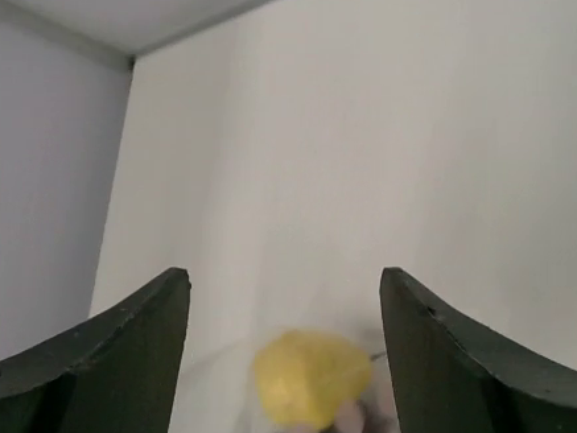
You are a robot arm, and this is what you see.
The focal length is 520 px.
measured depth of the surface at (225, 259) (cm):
60.1
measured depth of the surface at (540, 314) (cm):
35.3
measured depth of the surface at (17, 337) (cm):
81.1
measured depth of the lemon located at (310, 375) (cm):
38.0
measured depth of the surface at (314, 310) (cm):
49.4
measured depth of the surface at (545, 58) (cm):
38.5
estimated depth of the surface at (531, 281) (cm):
36.1
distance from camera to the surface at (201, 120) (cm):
69.7
